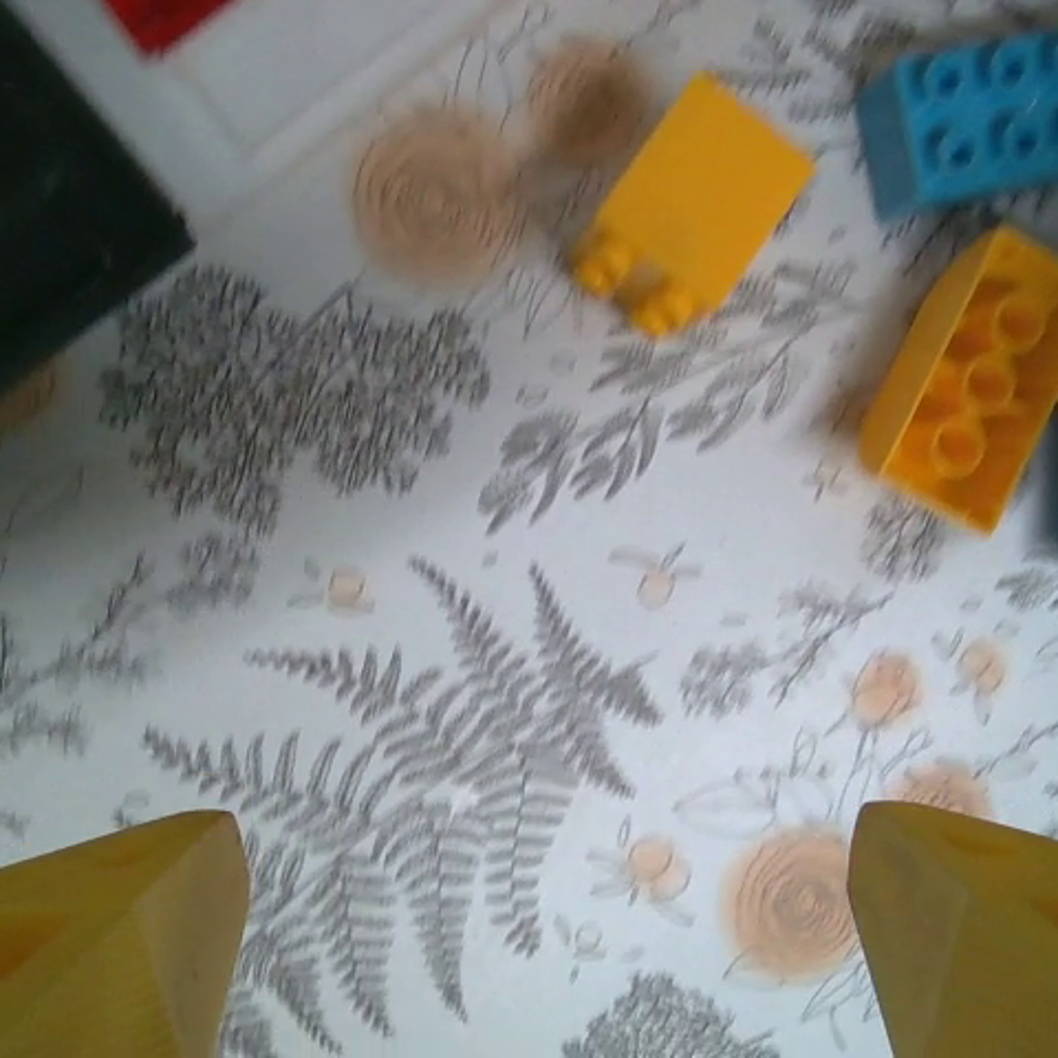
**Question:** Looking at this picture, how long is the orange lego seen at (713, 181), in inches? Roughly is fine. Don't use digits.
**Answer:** two inches

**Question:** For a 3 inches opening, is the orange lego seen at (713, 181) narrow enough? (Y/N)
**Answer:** Y

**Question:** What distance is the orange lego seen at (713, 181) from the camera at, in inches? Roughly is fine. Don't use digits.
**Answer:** seven inches

